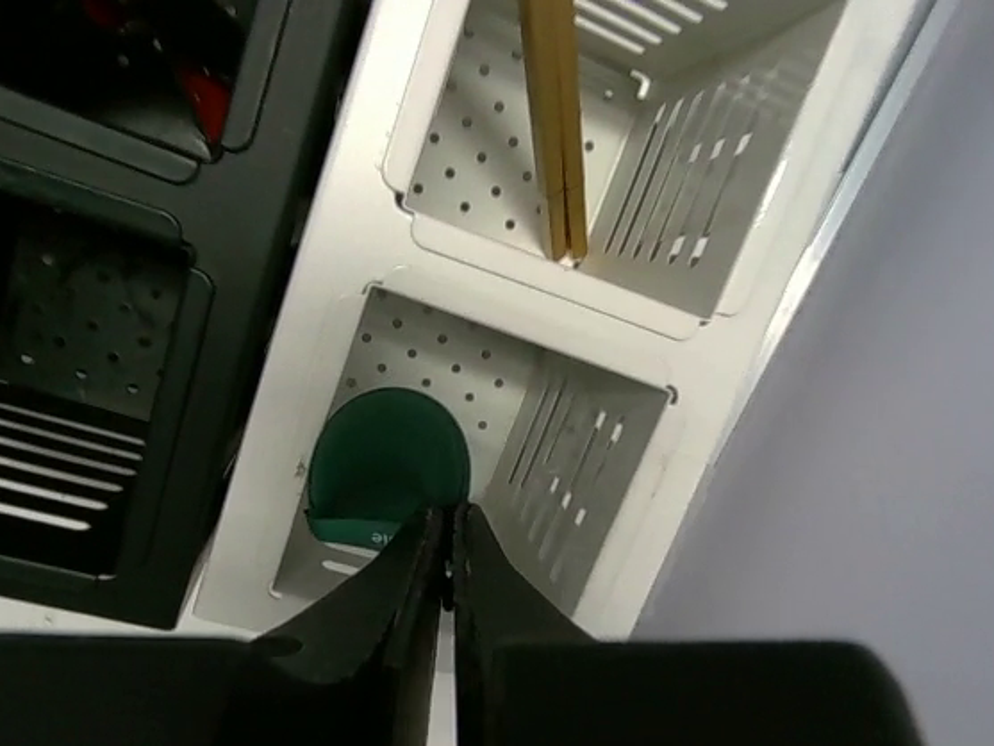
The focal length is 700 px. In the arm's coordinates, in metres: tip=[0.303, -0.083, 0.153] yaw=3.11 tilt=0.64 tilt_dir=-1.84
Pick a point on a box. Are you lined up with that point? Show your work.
Box: at (345, 215)
Going straight down, the gripper lands at: (405, 397)
Gap right in the image ~ -0.020 m
Gap up in the image ~ 0.061 m
Image right, in the arm's axes = (cos(yaw), sin(yaw)) = (cos(3.11), sin(3.11)) = (-1.000, 0.032)
Image up, in the arm's axes = (-sin(yaw), cos(yaw)) = (-0.032, -1.000)
Move = gap right * image right + gap up * image up = -0.020 * (-1.000, 0.032) + 0.061 * (-0.032, -1.000) = (0.018, -0.062) m
Goal = tip + move = (0.303, -0.083) + (0.018, -0.062) = (0.321, -0.145) m
Distance to move = sqrt(0.018**2 + (-0.062)**2) = 0.065 m
Lined up (within 0.02 m)? 0.065 >= 0.02, so no
